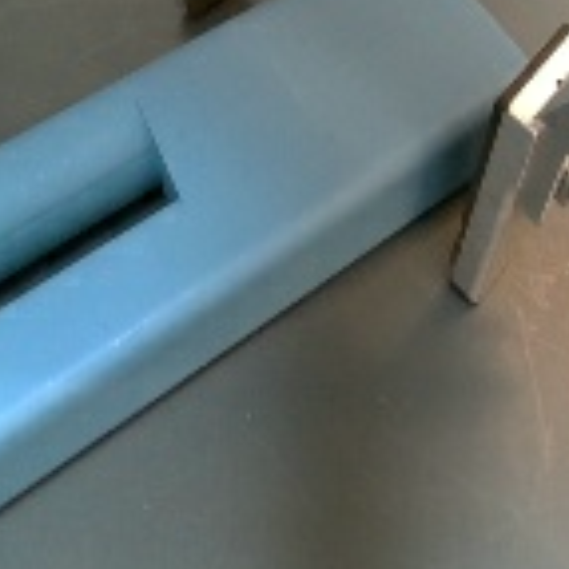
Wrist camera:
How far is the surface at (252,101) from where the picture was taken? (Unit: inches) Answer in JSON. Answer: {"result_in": 5.0}
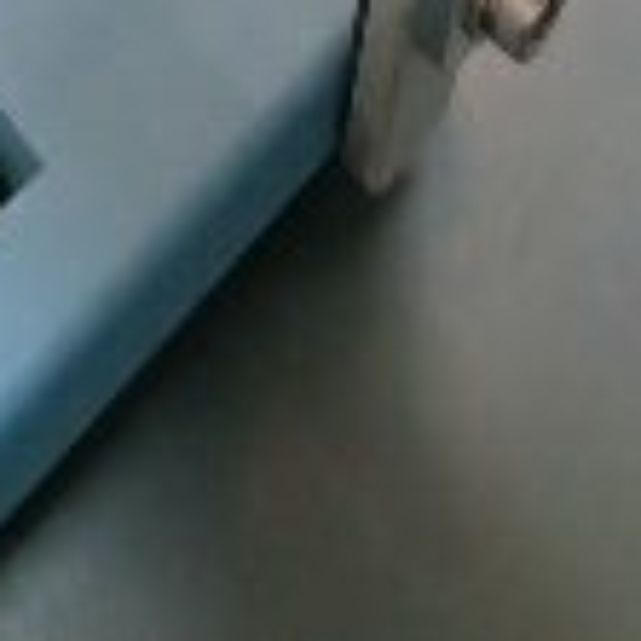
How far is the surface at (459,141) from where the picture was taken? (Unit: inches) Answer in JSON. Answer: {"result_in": 6.2}
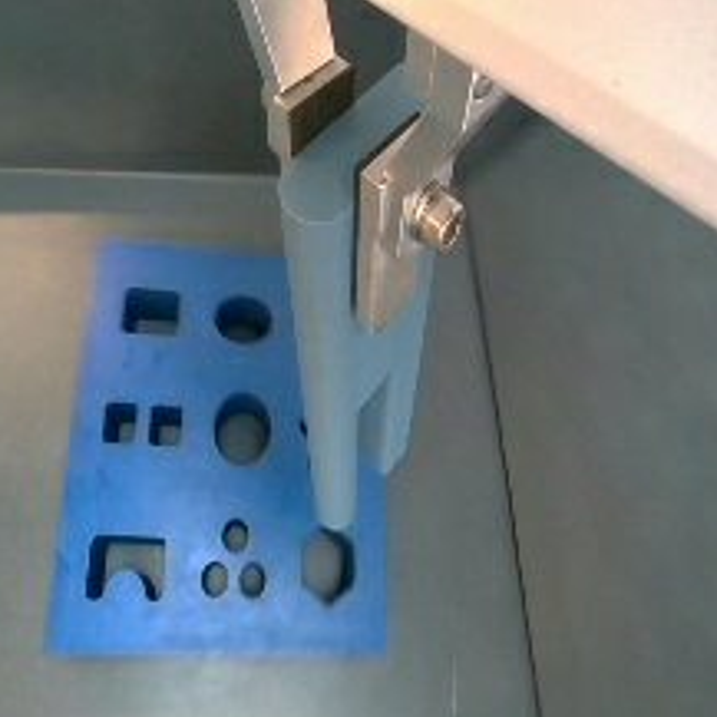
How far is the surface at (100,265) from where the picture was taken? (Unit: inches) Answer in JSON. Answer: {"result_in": 15.2}
